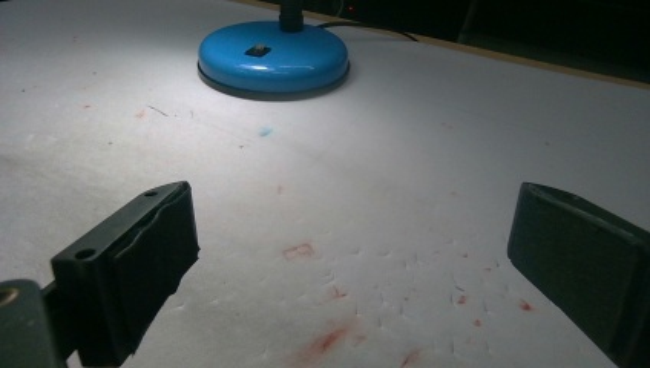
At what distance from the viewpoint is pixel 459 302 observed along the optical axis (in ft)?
0.470

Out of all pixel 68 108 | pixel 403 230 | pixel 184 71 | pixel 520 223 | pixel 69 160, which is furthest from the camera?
pixel 184 71

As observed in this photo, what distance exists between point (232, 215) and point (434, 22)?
1560 millimetres

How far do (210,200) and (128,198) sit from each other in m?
0.044

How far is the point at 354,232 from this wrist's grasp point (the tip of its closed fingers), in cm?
6.2

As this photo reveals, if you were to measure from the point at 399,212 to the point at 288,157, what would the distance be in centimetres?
7.9

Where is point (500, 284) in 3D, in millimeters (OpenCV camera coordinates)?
(81, 46, 152)

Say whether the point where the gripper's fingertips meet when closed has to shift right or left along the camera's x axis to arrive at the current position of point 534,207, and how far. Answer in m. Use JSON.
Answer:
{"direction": "right", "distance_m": 0.043}

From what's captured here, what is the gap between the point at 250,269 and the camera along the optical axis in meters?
0.150

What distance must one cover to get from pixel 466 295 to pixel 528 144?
15.3 cm

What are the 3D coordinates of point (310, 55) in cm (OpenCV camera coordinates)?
(-1.2, -10.9, 28.5)

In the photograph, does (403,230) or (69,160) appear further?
(69,160)

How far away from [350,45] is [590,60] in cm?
143.8

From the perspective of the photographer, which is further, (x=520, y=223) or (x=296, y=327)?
(x=296, y=327)

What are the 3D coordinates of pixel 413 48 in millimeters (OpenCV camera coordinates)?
(105, -160, 392)

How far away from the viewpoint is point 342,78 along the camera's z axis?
1.024 ft

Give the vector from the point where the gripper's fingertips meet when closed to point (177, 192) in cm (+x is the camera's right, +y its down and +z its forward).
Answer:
(-4.5, -0.4, -3.1)

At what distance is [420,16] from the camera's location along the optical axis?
1.448 m

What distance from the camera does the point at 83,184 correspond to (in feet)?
0.609

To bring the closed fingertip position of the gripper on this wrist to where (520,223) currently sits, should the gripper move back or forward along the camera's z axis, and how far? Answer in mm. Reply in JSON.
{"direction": "back", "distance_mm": 26}

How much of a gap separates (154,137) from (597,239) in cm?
23.6

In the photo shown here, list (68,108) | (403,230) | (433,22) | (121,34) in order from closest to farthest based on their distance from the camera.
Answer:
(403,230) → (68,108) → (121,34) → (433,22)

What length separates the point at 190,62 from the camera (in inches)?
12.74

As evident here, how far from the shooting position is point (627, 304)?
0.062 meters

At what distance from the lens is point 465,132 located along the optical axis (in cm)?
25.2

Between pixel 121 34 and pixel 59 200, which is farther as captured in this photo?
pixel 121 34

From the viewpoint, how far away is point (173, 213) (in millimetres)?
77
